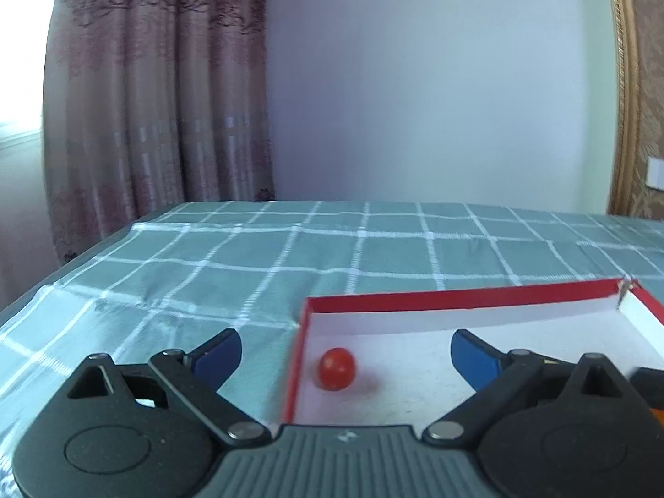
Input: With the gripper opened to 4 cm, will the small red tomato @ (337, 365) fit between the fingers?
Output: Yes
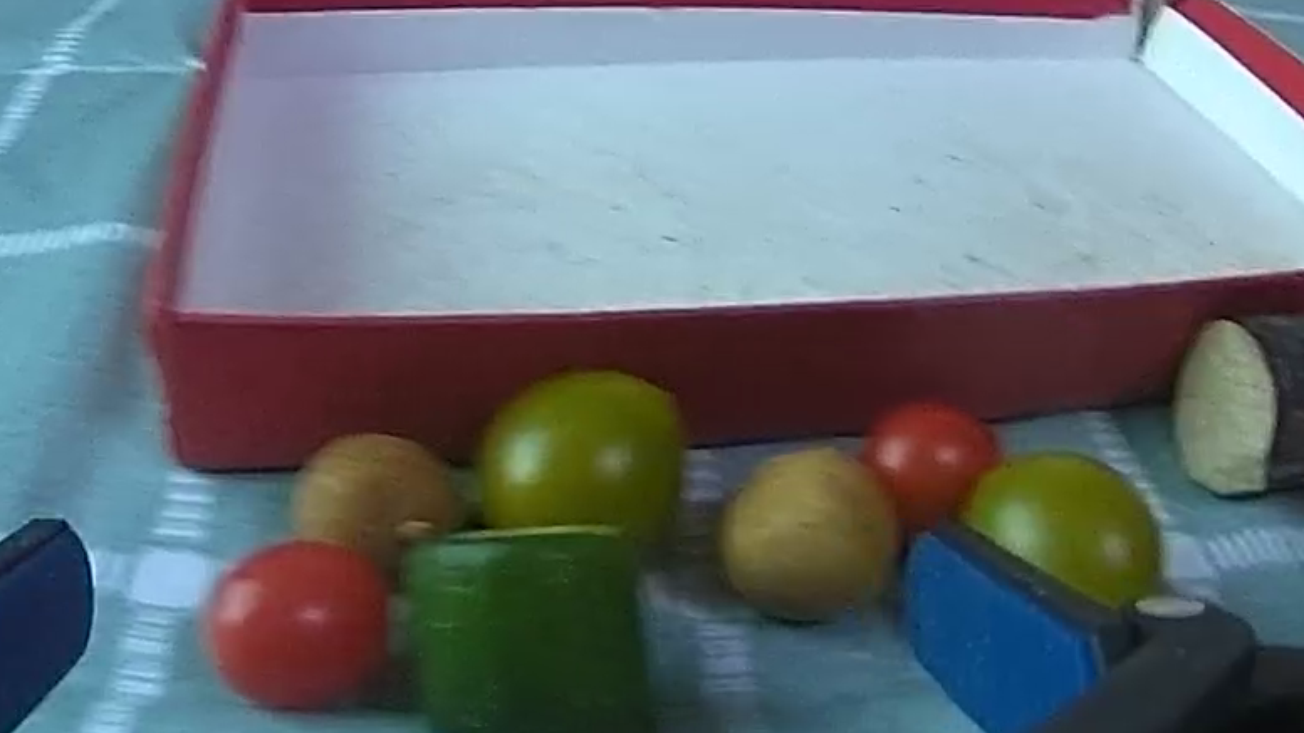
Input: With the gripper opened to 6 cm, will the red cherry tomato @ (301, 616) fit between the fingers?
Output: Yes
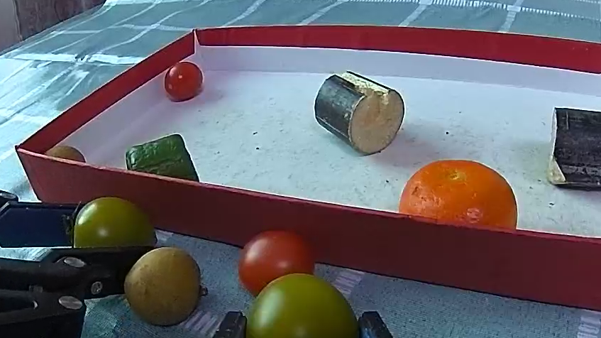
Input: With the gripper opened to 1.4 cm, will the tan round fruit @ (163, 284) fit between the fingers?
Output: No
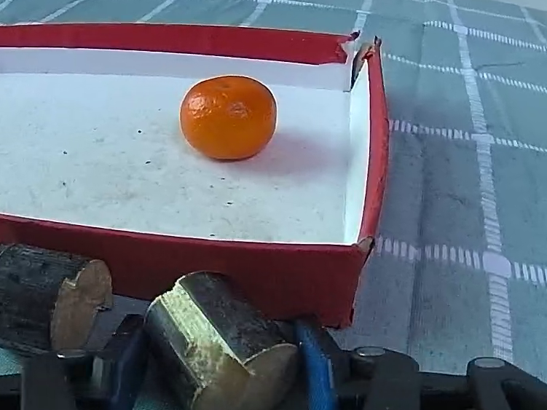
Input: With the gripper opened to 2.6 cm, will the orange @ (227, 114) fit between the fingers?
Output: No
